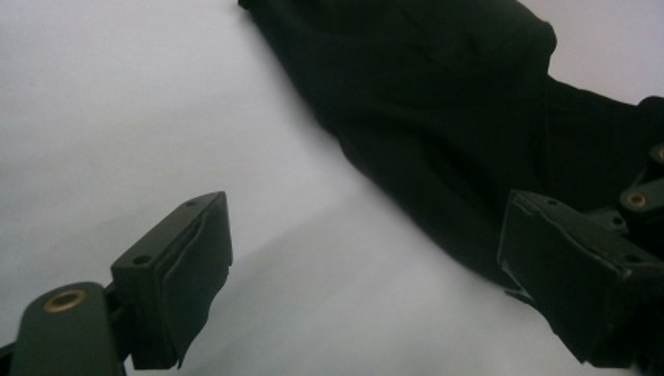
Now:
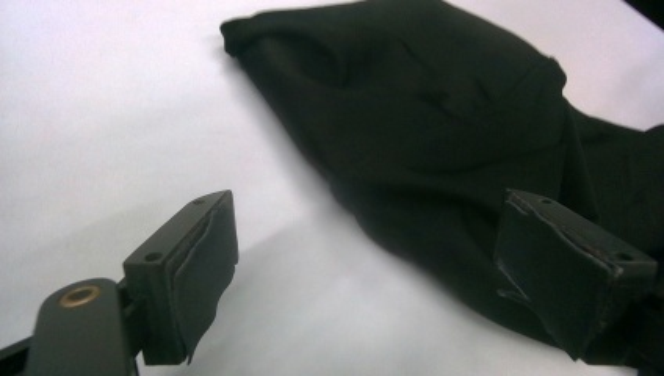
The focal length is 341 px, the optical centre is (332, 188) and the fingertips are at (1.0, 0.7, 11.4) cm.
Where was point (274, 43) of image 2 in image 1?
[282, 1]
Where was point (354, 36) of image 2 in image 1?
[354, 1]
